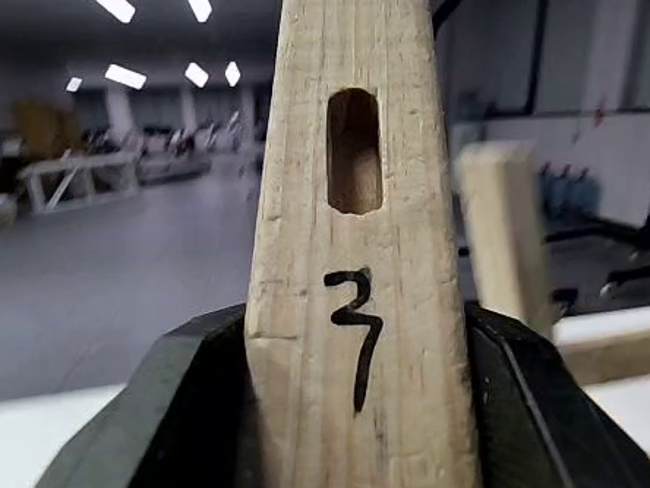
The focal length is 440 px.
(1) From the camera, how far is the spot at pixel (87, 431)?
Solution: 2.3 in
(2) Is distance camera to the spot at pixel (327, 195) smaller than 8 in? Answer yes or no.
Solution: yes
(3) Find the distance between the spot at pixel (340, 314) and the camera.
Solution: 3.1 in
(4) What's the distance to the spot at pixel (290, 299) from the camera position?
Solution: 3.1 in
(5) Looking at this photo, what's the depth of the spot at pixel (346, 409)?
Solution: 2.8 in
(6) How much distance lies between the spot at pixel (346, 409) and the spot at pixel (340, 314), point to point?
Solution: 0.6 in
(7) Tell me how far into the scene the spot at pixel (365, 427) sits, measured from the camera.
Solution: 2.7 in
